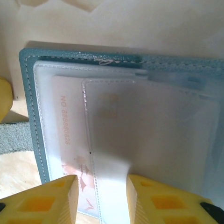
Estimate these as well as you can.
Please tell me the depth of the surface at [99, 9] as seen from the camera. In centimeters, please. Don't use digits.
seven centimetres
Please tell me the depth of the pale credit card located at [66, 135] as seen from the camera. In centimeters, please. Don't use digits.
ten centimetres
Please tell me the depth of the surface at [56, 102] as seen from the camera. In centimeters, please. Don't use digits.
nine centimetres
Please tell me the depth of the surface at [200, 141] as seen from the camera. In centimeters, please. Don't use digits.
eight centimetres
